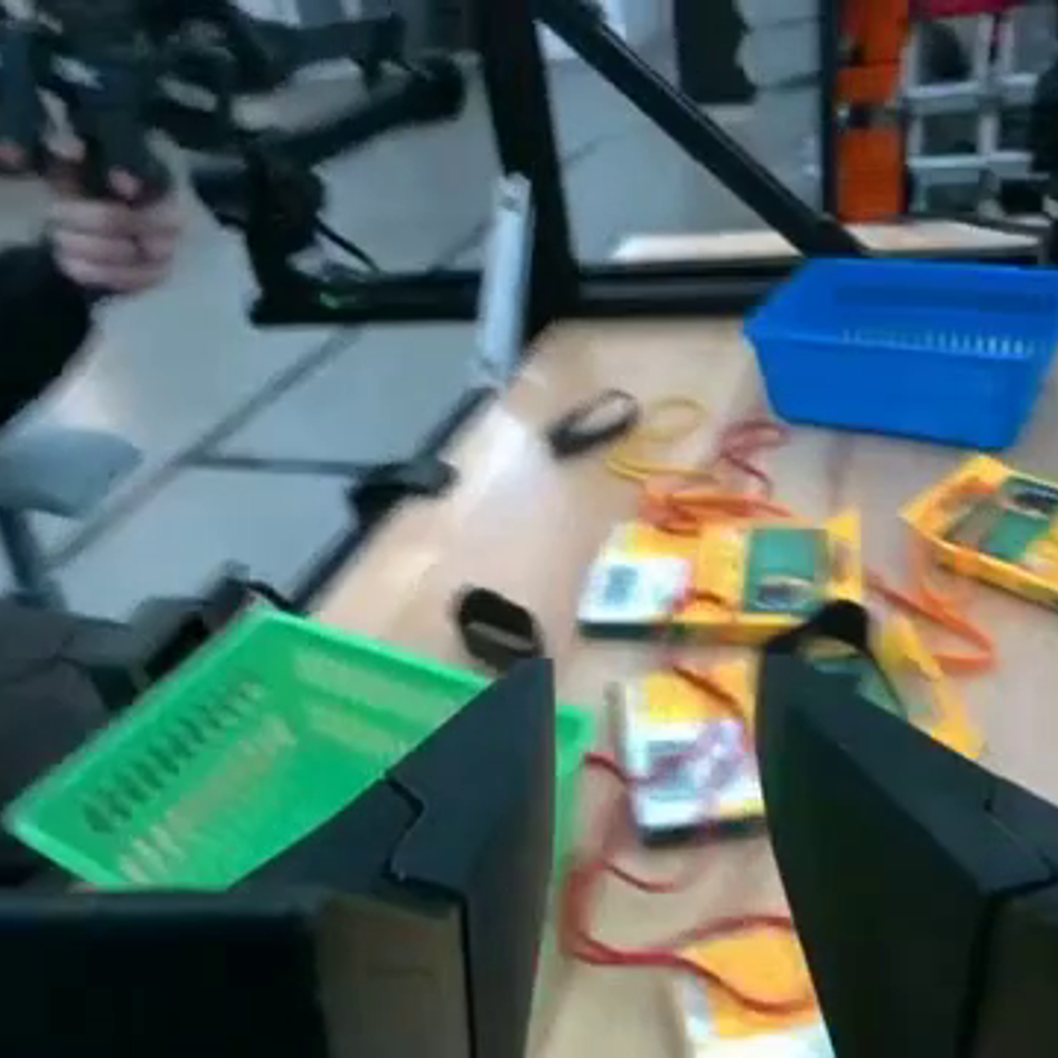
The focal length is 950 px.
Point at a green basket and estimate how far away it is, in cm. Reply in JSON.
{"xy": [265, 736], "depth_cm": 35.4}
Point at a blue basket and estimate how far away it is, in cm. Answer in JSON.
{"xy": [924, 380], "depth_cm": 47.0}
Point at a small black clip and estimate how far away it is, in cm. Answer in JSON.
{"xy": [598, 424], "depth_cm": 55.8}
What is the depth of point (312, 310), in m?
0.789
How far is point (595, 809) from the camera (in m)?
0.325
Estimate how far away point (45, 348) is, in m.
0.615
